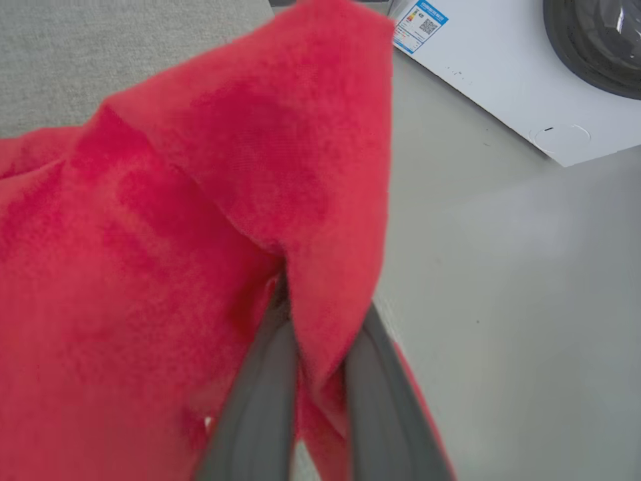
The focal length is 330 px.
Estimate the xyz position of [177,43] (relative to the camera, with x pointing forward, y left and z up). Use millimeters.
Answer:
(174, 78, 108)

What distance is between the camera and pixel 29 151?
0.131 m

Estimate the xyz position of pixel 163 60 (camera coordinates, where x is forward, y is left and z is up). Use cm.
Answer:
(16.8, 8.3, 9.5)

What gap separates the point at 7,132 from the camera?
5.19 inches

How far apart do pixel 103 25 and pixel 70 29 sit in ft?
0.050

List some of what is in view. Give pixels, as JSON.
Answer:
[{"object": "red garment", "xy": [124, 266]}]

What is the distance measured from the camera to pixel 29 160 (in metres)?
0.132

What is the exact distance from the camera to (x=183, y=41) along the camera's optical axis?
0.577 feet

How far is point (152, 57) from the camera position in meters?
0.166

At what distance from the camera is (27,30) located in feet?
0.465

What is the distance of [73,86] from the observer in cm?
14.6

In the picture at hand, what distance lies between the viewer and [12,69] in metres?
0.136
